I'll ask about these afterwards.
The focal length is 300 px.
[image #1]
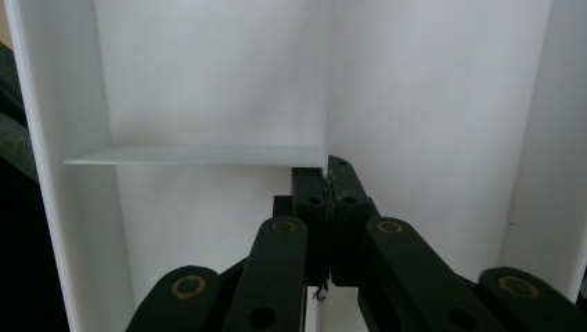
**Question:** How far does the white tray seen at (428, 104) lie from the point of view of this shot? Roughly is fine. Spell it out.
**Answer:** Seven inches.

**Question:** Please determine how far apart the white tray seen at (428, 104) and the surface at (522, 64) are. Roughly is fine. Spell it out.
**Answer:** Two inches.

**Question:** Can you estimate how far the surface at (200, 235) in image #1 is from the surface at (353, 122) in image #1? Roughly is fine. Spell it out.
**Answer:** Four inches.

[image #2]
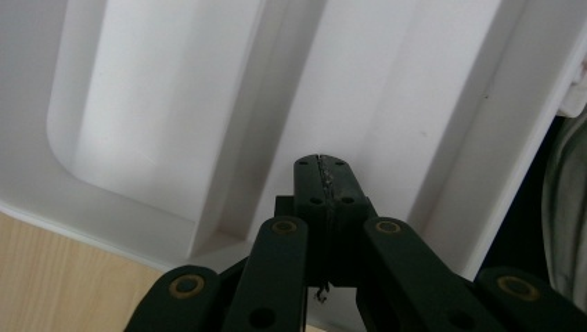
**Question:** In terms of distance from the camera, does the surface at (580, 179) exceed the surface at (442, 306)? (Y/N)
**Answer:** Y.

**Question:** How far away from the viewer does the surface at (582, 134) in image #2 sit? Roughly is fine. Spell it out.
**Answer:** Ten inches.

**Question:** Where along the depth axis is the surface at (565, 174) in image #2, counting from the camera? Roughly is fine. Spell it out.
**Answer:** Ten inches.

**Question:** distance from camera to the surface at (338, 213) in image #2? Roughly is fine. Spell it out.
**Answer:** Three inches.

